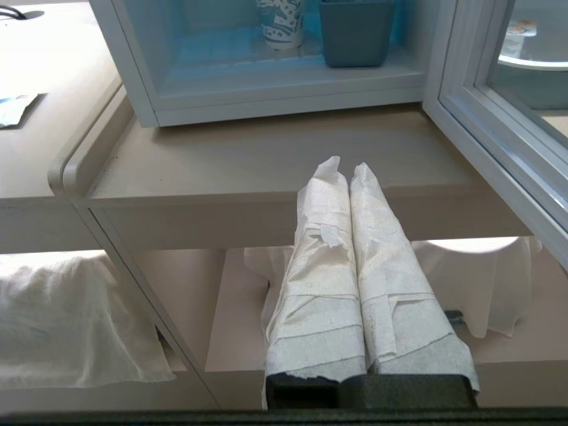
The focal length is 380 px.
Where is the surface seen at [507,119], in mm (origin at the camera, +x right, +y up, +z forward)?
(206, 86, 337)

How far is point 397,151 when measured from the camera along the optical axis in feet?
1.424

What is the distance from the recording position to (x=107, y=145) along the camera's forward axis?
1.572 ft

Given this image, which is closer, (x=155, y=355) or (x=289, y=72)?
(x=289, y=72)

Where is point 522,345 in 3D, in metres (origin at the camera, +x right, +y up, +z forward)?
(0.493, -0.274, 0.754)

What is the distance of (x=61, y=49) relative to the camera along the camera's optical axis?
73.4cm

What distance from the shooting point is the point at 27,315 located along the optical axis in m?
0.796

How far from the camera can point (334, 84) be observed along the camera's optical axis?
459mm

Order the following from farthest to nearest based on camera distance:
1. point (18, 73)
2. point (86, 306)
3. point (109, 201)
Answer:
1. point (86, 306)
2. point (18, 73)
3. point (109, 201)

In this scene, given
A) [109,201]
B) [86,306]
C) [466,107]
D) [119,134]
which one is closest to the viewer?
[466,107]

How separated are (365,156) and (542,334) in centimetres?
64.4

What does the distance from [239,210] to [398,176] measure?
178 mm

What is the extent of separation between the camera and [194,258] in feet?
2.508

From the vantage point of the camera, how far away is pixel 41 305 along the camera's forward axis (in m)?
0.782

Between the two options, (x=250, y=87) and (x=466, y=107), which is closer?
(x=466, y=107)

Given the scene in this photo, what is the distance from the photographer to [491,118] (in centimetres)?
34.9

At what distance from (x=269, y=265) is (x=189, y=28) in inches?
17.67

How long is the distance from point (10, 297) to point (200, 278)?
14.28 inches

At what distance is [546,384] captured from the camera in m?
0.818

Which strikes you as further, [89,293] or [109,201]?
[89,293]

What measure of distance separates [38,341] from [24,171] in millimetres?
516

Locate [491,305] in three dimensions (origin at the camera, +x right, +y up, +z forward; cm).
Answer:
(38.4, -17.2, 68.2)

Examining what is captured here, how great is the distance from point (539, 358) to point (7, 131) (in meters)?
0.993
